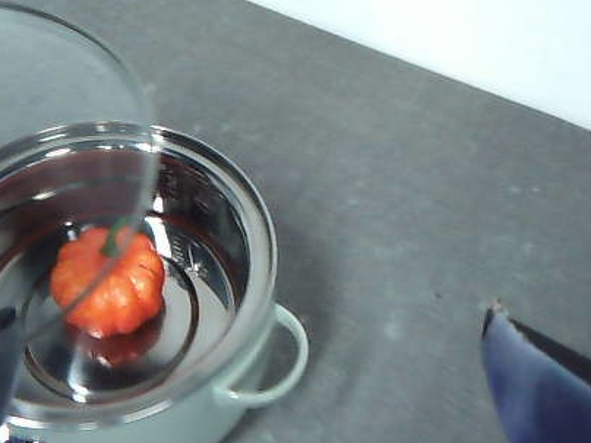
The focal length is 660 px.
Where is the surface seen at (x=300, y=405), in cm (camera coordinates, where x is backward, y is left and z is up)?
(-51.9, -0.4, -14.3)

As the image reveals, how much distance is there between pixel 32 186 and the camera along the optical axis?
19.35 inches

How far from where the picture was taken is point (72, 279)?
451mm

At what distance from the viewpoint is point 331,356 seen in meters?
0.547

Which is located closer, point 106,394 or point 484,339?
point 484,339

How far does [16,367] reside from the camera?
0.395 ft

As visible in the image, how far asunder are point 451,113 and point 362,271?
0.786ft

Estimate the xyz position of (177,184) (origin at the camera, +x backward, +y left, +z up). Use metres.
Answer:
(-0.509, 0.092, 0.029)

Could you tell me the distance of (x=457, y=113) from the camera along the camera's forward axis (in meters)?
0.736

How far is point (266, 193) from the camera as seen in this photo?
2.105 feet

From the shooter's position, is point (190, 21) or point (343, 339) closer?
point (343, 339)

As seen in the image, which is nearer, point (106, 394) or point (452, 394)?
point (106, 394)

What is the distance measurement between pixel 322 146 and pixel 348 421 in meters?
0.288

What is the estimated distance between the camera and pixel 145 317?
18.55 inches

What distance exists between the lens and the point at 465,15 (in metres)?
0.714

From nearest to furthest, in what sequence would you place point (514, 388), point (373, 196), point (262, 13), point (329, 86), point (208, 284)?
point (514, 388)
point (208, 284)
point (373, 196)
point (329, 86)
point (262, 13)

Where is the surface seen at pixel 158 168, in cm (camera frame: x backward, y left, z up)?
(-49.6, 10.4, 4.0)

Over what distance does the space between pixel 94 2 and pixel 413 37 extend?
38.8cm

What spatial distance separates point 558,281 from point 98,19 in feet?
1.900

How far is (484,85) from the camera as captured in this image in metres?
0.766

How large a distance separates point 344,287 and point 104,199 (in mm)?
221

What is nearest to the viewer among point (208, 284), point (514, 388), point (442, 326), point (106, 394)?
point (514, 388)

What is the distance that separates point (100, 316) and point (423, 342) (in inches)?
10.58
